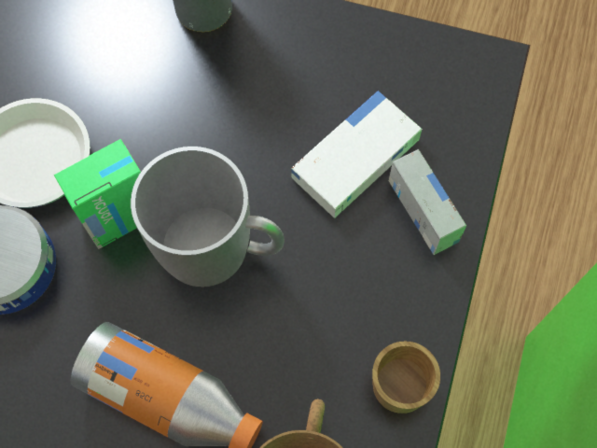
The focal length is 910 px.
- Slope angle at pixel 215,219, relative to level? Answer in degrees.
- about 0°
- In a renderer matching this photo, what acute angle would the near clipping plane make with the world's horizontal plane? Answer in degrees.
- about 21°
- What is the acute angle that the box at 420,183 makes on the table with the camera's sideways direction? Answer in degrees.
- about 62°
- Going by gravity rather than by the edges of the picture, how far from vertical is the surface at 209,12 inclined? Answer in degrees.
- about 0°
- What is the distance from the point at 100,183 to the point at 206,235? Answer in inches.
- about 4.5 inches
